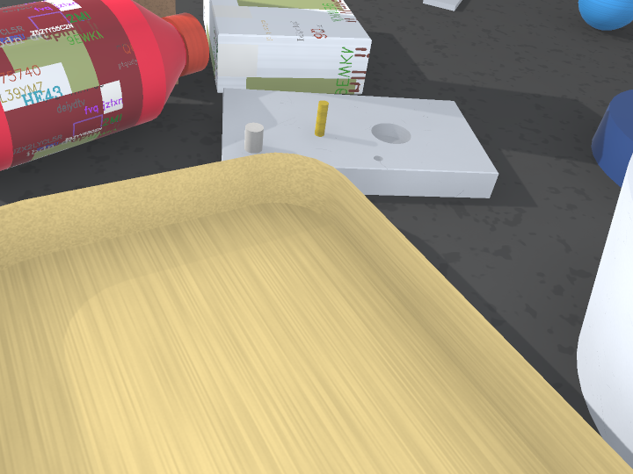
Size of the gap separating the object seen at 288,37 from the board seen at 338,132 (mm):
22
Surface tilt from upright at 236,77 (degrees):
0
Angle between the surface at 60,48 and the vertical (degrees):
47
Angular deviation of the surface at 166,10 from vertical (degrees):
0
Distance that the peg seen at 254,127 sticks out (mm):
11
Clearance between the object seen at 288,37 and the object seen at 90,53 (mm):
14
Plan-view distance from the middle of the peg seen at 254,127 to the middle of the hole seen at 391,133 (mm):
72
